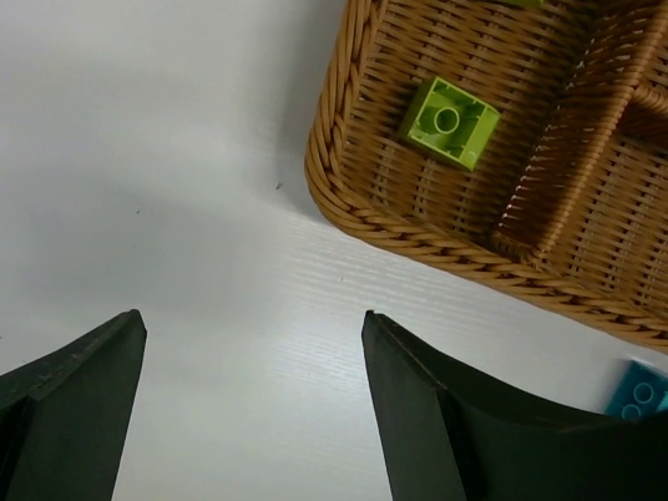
Along where the gripper points, the separation between its tips and the green brick at pixel <450, 124> is 13.1 cm.
To bring the tool in line with the green brick at pixel <450, 124>, nudge it right.
